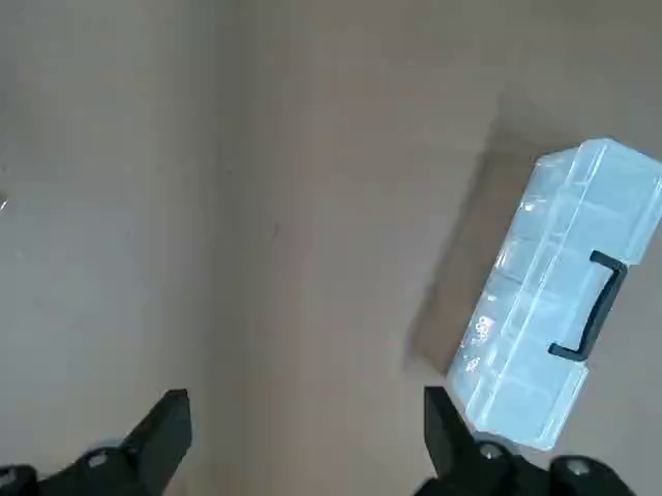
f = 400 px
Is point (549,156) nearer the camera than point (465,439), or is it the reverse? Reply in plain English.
Point (465,439) is nearer the lens.

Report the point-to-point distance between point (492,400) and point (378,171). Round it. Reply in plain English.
Around 32 centimetres, point to point.

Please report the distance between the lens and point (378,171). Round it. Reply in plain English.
Roughly 54 centimetres from the viewpoint.

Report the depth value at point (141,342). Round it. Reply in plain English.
The camera is 55 centimetres from point (141,342).

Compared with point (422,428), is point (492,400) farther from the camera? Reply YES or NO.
NO

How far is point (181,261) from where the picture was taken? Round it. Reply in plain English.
Looks like 54 centimetres.

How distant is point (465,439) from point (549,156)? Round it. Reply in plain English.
roughly 51 centimetres

